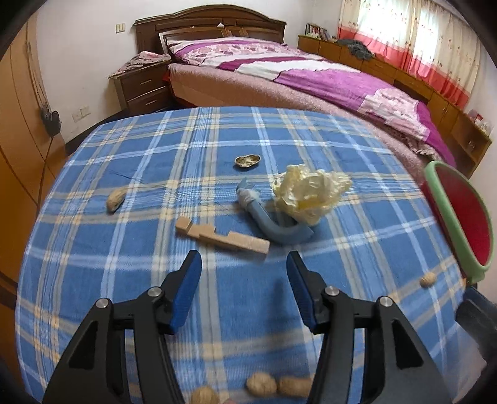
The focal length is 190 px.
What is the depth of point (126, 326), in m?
0.060
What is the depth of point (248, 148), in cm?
23.0
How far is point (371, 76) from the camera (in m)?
1.283
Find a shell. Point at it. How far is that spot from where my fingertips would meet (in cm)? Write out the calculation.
Where the fingertips would meet: pixel (246, 255), depth ≈ 13.1 cm
Shell: pixel (249, 160), depth ≈ 20.9 cm
Forward = object depth - fingertip depth = 20.9 - 13.1 = 7.8 cm
Right of the fingertips ≈ 0.3 cm
Down from the fingertips ≈ -8.5 cm
Total distance = √(forward² + right² + down²) = √(7.8² + 0.3² + (-8.5)²) = 11.5 cm
